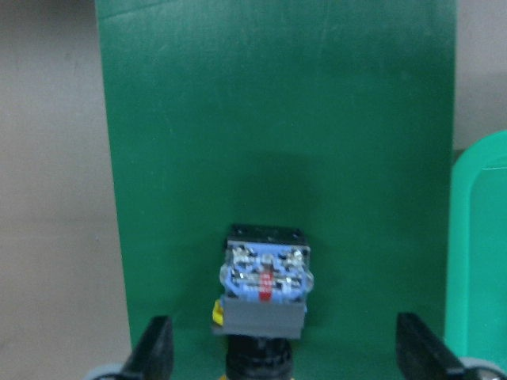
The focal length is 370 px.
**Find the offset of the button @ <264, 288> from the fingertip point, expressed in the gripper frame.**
0.8 centimetres left, 2.1 centimetres up, 1.3 centimetres back

